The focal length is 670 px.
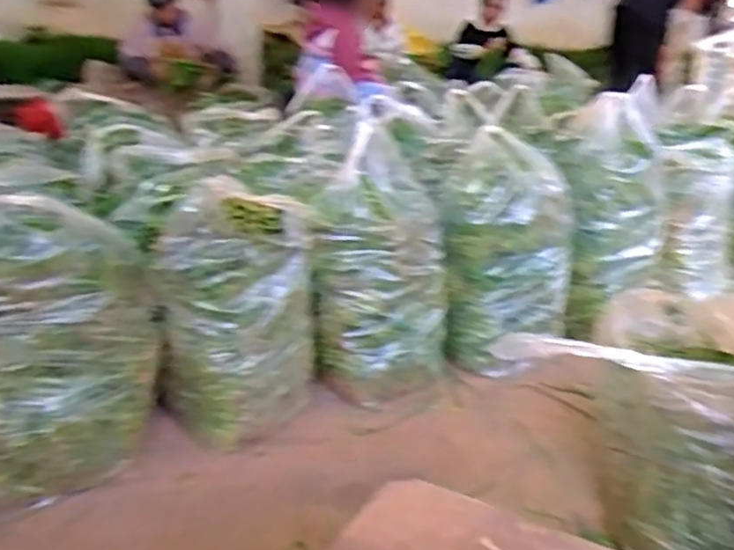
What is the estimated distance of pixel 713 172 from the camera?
172.0 centimetres

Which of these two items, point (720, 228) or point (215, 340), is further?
point (720, 228)

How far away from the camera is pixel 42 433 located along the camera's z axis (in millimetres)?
1160

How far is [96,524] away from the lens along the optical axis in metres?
1.22

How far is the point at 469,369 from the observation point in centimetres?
160.3

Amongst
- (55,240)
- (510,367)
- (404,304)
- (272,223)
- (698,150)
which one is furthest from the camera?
(698,150)

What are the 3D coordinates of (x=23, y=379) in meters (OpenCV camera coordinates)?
(-0.549, 0.169, 1.148)

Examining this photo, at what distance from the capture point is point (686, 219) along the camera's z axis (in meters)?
1.73

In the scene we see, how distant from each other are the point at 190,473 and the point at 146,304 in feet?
1.09

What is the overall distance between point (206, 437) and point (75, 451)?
24.3 cm

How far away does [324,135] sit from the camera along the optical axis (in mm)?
1865

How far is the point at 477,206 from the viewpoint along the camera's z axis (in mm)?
1479

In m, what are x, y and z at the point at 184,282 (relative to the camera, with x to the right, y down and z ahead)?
(-0.312, 0.012, 1.203)

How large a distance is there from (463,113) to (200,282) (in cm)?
143.4

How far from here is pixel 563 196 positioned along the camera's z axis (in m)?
1.59

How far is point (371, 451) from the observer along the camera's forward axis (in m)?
1.37

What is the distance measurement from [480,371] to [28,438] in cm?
94.1

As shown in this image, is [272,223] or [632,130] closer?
[272,223]

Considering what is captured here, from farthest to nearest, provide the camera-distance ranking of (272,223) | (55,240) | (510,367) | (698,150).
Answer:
(698,150)
(510,367)
(272,223)
(55,240)

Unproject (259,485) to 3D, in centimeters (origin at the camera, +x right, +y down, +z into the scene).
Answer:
(-20.4, 40.6, 132.3)

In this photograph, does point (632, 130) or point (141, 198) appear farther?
point (632, 130)

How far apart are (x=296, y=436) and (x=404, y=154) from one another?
0.70m

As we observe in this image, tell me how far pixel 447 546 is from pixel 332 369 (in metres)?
0.82
